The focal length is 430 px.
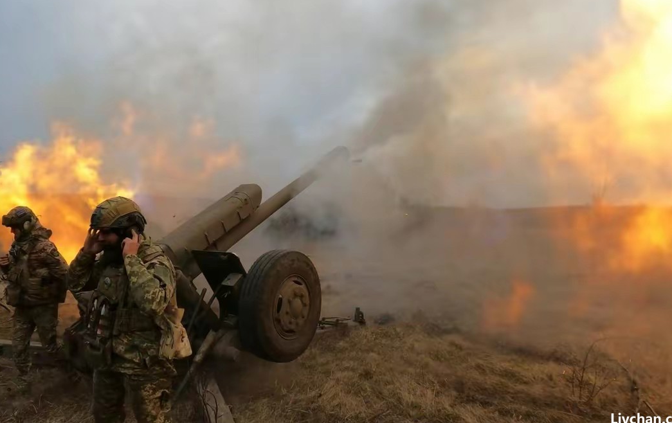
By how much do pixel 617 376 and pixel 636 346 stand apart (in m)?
0.82

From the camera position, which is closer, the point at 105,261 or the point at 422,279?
the point at 105,261

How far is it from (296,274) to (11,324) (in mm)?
5021

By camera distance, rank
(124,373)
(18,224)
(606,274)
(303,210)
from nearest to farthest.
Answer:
(124,373) < (18,224) < (606,274) < (303,210)

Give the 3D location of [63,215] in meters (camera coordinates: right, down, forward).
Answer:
(-5.34, 0.07, 8.56)

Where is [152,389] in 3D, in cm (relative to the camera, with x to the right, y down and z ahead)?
(-112, 109, 267)

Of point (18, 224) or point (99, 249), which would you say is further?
point (18, 224)

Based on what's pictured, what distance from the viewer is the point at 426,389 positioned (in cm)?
401

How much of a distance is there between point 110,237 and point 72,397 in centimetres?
243

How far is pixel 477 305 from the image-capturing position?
6.60 meters

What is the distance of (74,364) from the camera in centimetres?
365

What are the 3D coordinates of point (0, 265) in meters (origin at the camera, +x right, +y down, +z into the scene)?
(-3.50, 0.57, 4.56)

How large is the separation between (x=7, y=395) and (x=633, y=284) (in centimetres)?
856

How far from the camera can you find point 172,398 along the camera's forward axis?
12.4 feet

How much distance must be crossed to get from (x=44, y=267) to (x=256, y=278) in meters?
2.38

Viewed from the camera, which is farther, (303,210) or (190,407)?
(303,210)

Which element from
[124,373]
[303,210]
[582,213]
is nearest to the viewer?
[124,373]

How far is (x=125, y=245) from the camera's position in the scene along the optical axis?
2.53 metres

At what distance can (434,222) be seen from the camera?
12.6 m

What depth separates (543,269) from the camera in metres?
8.48

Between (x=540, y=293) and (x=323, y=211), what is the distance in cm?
659

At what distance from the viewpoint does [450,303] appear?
6.90m

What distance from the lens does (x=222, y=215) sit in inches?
210
